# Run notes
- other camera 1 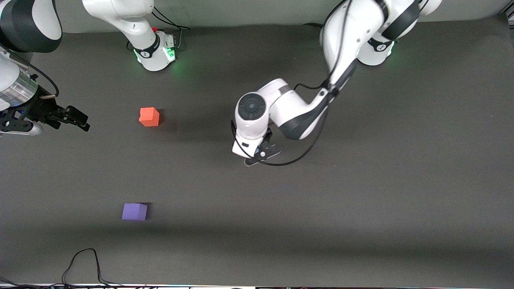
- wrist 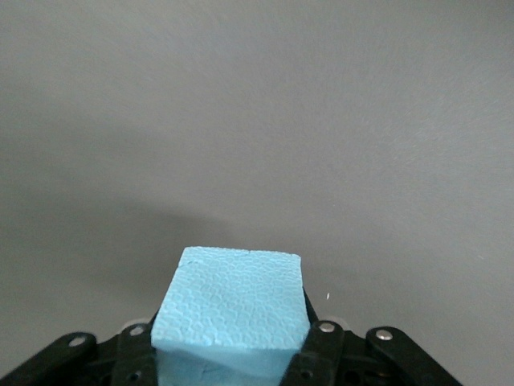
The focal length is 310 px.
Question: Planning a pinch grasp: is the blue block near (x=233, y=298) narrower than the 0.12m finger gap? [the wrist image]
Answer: yes

